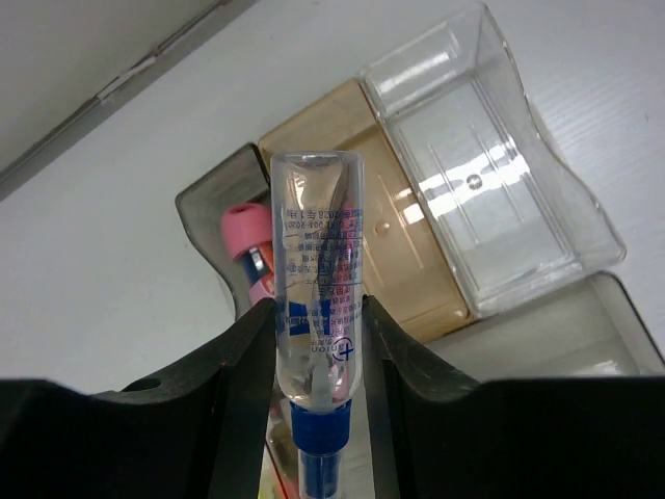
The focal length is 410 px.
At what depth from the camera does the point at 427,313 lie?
29.4 cm

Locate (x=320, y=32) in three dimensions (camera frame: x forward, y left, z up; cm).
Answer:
(33.6, 1.2, 18.1)

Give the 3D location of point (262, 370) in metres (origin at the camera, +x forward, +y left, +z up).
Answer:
(0.114, 0.020, -0.033)

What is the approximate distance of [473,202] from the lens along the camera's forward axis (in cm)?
28.5

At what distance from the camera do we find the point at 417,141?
0.30 metres

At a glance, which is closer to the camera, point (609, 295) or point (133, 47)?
point (609, 295)

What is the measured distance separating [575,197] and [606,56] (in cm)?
9.2

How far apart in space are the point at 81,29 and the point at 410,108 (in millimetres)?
293

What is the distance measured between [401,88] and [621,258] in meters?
0.18

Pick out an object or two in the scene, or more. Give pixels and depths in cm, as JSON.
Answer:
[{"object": "blue cap", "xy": [321, 427], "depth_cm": 14.6}]

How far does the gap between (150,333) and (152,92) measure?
234mm

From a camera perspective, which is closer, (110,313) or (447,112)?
(447,112)

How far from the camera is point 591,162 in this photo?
26.1 cm

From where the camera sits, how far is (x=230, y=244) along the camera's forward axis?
0.30 m

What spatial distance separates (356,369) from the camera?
0.477ft

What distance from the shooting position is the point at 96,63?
1.283 feet

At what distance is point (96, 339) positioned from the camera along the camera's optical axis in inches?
16.21

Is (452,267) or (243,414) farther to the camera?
(452,267)
